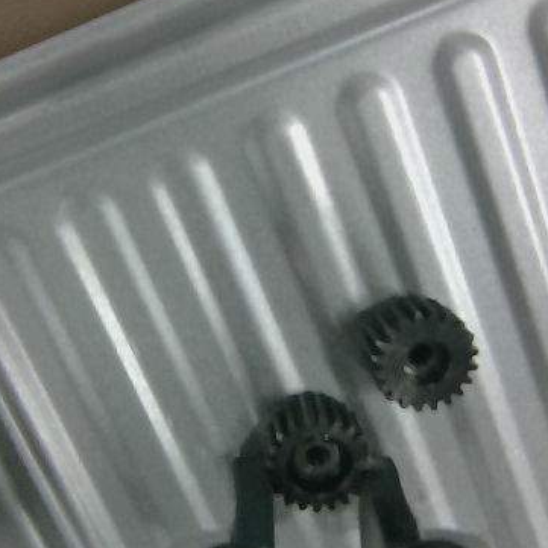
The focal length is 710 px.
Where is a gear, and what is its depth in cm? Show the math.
Position in the image: (419, 345)
Endpoints: (405, 296), (436, 405)
Apparent span = √((436 − 405)² + (405 − 296)²) = 113 px
Real span ≈ 2.3 cm
Distance from the camera = focal length × real span / apparent span = 710 × 2.3 / 113 = 14.5 cm
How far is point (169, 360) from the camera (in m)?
0.151
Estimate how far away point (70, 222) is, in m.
0.144
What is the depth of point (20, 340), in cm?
14.8
